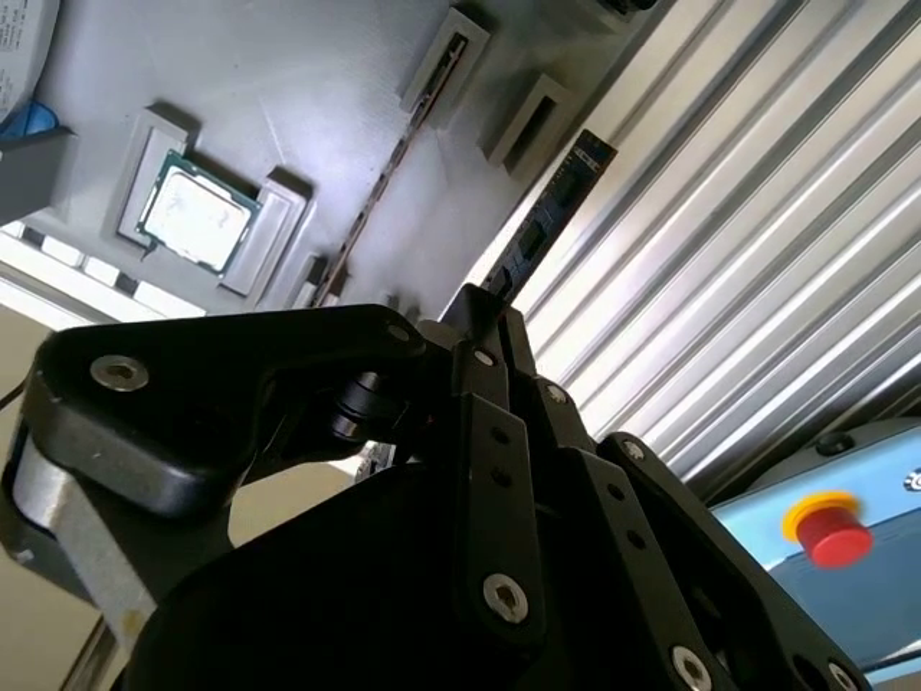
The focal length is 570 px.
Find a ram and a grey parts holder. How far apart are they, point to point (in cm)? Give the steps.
Ram: pixel (556, 215), depth ≈ 15.0 cm
Grey parts holder: pixel (289, 222), depth ≈ 22.6 cm
Offset across the image ≈ 9.4 cm
Depth offset = 22.6 − 15.0 = 7.6 cm
Distance = √(offset across the image² + depth offset²) = √(9.4² + 7.6²) = 12.1 cm
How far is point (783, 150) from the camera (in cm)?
23.1
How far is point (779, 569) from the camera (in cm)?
30.6
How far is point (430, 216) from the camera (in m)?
0.236
